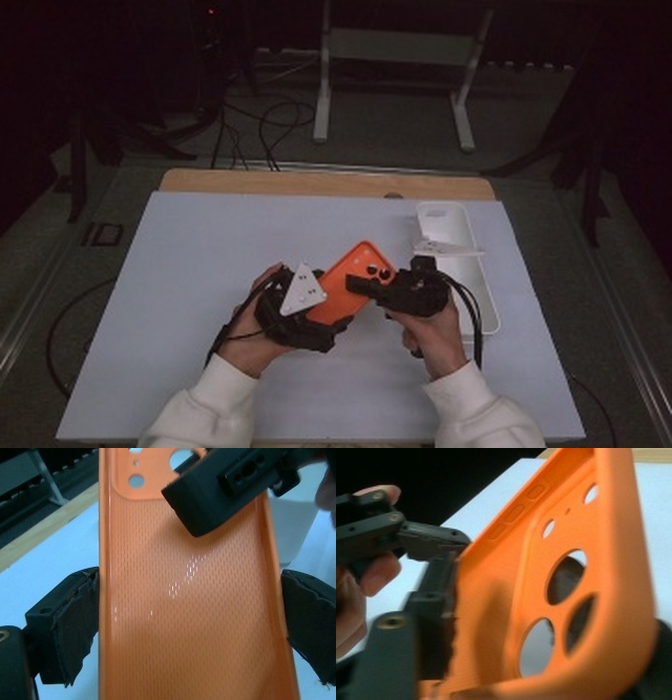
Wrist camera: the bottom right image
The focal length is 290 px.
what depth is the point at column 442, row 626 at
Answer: ~76mm
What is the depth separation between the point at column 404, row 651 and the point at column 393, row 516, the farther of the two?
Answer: ~92mm
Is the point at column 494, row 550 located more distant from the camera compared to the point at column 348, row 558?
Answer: no
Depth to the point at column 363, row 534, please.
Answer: ~146mm
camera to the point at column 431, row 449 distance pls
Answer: ~997mm
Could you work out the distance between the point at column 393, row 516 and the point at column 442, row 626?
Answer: ~100mm
